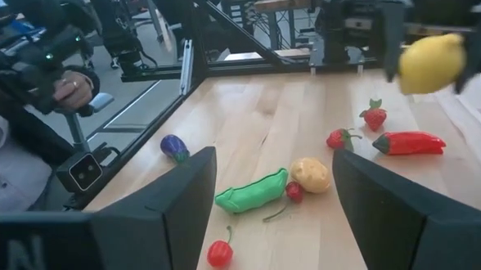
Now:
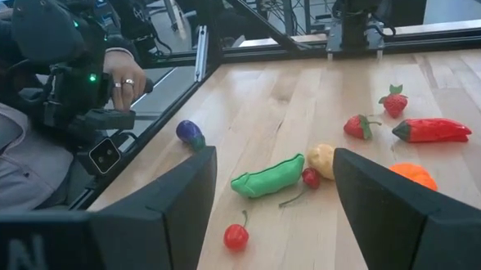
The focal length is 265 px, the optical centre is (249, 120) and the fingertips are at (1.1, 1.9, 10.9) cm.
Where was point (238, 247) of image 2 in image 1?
[222, 264]
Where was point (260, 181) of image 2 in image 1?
[244, 196]
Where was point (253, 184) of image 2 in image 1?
[238, 199]
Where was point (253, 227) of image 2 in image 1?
[237, 243]
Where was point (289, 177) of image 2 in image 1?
[273, 192]
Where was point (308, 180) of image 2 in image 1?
[292, 194]
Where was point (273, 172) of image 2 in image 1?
[257, 186]
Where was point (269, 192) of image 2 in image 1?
[253, 207]
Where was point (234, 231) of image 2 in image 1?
[218, 248]
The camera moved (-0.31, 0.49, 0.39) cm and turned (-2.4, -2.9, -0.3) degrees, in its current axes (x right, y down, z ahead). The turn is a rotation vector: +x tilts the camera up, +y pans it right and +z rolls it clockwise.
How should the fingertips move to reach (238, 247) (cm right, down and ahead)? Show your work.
Same point in image 1: (222, 264)
Lens distortion: small
Corrected for the turn = (222, 264) rotated by (2.4, 2.9, 0.3) degrees = (235, 249)
Disparity in x = 235 - 238 = -3 px, too small to triangulate
Estimated depth ~ 26.4 cm
Right of the camera ~ -1.2 cm
Down from the camera ~ 12.8 cm
Offset = (right, down, depth) - fingertips = (-1.2, 12.8, 26.4) - (1.1, 1.9, 10.9) = (-2.3, 10.9, 15.5) cm
Would the fingertips close on that exact spot? no
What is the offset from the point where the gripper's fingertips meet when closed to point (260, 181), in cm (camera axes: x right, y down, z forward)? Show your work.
Same point in image 1: (244, 196)
Lens distortion: small
Corrected for the turn = (244, 196) rotated by (2.4, 2.9, 0.3) degrees = (257, 184)
Disparity in x = 257 - 260 = -3 px, too small to triangulate
Estimated depth ~ 31.3 cm
Right of the camera = (x - centre x) * depth / focal length = (260 - 249) * 31.3 / 265 = 1.3 cm
Down from the camera = (y - centre y) * depth / focal length = (181 - 120) * 31.3 / 265 = 7.2 cm
Offset = (right, down, depth) - fingertips = (1.3, 7.2, 31.3) - (1.1, 1.9, 10.9) = (0.2, 5.3, 20.4) cm
Would the fingertips close on that exact spot? no
